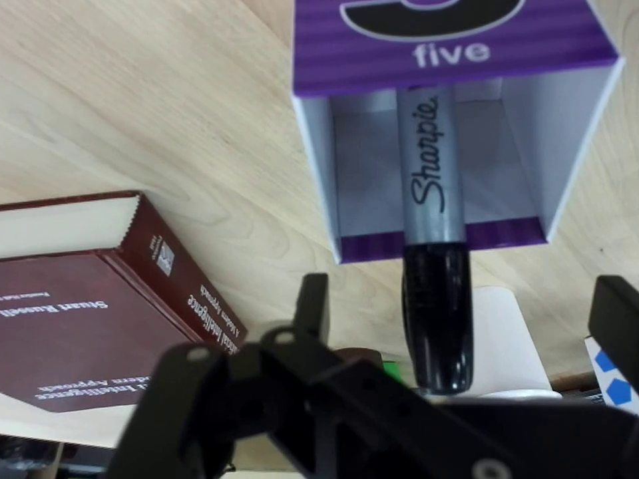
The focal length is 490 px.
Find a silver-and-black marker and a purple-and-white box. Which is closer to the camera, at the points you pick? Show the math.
Silver-and-black marker: pixel (436, 265), depth ≈ 15.7 cm
Purple-and-white box: pixel (525, 57), depth ≈ 12.7 cm
Comparison: 12.7 < 15.7
Closer to the camera: purple-and-white box
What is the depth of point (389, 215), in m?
0.201
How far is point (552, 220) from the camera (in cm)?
17.2
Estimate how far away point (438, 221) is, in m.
0.159
